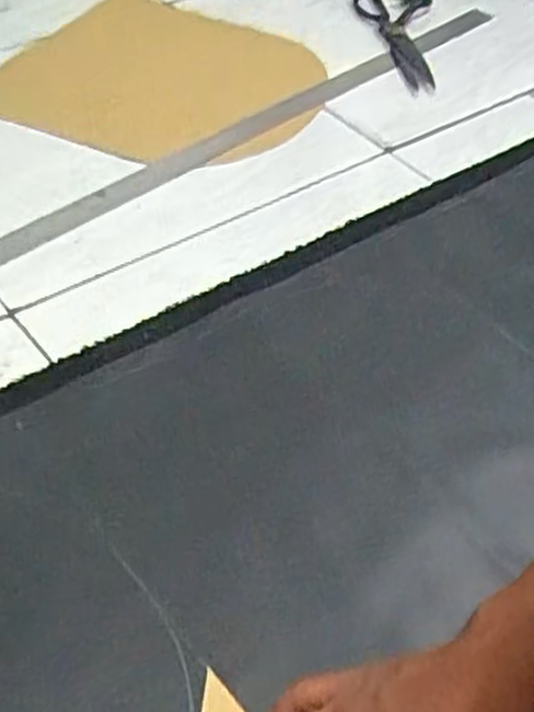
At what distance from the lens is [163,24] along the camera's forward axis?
97.5 centimetres

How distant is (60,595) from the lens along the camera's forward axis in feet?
1.535

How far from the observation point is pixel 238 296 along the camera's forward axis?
2.093ft

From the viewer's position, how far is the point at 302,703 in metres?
0.382

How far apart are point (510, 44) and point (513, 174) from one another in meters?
0.295

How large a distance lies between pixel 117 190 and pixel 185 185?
0.062 metres

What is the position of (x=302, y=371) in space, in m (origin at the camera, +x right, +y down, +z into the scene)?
(0.027, 0.013, 0.591)

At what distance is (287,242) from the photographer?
691mm

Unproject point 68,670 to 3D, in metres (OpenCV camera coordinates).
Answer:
(-0.112, 0.177, 0.432)

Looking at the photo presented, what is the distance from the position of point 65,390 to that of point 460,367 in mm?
292

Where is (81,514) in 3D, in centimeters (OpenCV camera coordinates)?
(-11.8, 10.2, 50.4)

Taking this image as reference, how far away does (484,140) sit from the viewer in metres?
0.816

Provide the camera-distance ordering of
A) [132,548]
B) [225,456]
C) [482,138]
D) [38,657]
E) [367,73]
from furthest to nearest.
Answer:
[367,73] → [482,138] → [225,456] → [132,548] → [38,657]

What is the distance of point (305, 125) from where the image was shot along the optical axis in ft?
2.757

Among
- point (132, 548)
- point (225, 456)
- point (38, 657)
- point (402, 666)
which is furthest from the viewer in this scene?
point (225, 456)

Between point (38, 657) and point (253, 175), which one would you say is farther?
point (253, 175)

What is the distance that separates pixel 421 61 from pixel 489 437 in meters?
0.549

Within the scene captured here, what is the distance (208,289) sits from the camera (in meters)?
0.650

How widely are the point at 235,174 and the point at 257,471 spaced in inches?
13.88

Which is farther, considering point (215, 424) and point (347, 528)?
point (215, 424)

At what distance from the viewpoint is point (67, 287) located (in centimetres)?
65.6

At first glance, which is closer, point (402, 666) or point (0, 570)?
point (402, 666)

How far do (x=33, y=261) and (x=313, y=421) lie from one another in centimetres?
27.4
